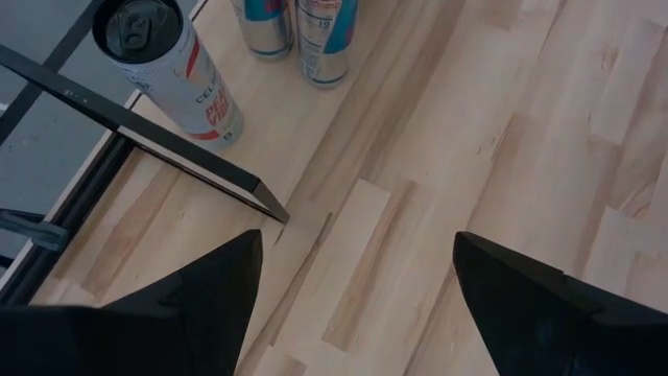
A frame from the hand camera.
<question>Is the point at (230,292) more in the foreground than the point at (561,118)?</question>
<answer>Yes</answer>
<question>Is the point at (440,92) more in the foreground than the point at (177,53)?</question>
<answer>No</answer>
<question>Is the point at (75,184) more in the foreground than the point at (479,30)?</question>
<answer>Yes</answer>
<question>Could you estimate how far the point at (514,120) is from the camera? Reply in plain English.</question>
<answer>The picture puts the point at (514,120) at a depth of 0.414 meters.</answer>
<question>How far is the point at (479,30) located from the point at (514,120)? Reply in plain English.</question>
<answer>Taking depth into account, the point at (479,30) and the point at (514,120) are 0.130 meters apart.</answer>
